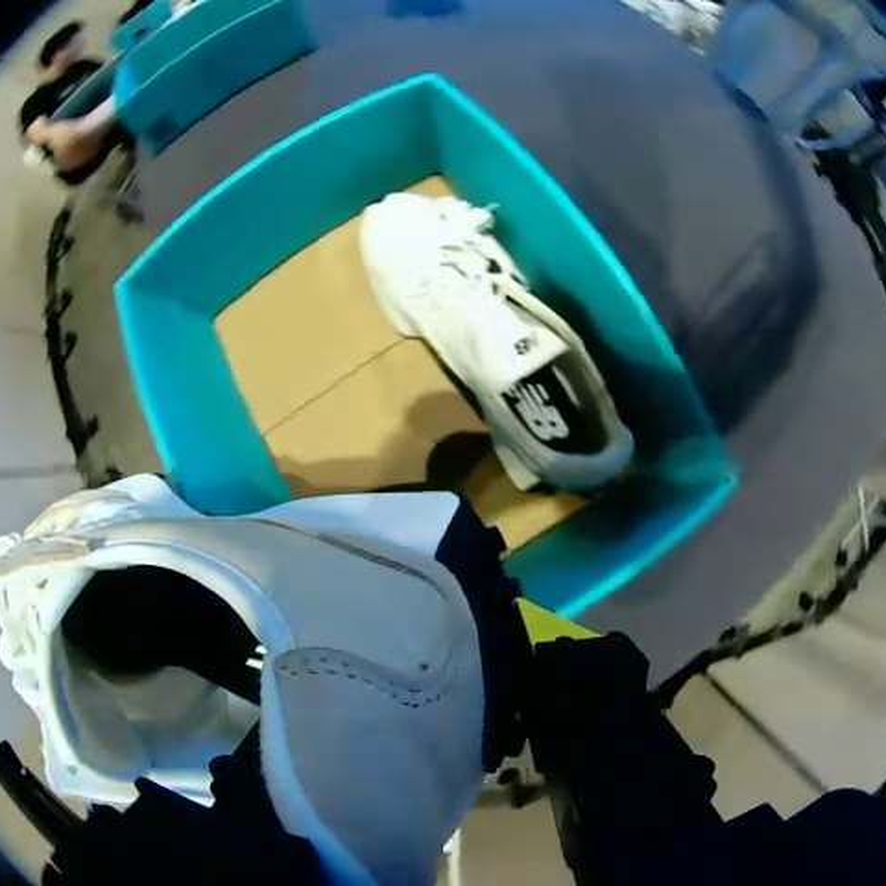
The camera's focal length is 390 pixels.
**Question:** If the shoebox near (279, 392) were slid straight up to the top edge of the photo, would it still be in the left half?
**Answer:** yes

**Question:** To approach the shoebox from the side facing the shoe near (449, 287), do I come in from the right or left, in the camera view?
**Answer:** right

